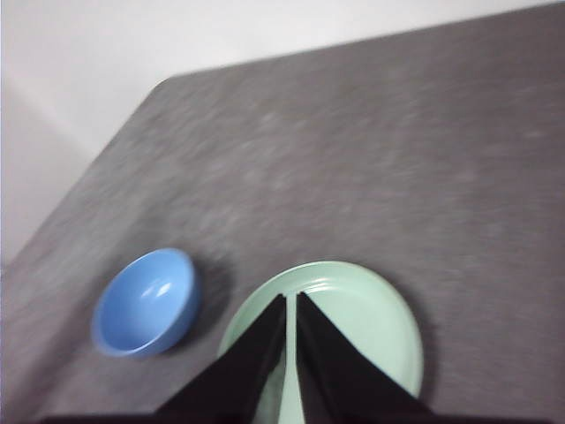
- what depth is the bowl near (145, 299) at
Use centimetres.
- 52.8cm
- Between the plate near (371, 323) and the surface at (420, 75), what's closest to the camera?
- the plate near (371, 323)
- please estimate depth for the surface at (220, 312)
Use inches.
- 18.9in
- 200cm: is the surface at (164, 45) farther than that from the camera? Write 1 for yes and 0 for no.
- 0
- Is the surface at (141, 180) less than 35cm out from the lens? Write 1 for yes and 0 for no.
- 0
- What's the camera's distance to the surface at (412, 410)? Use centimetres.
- 6.7cm
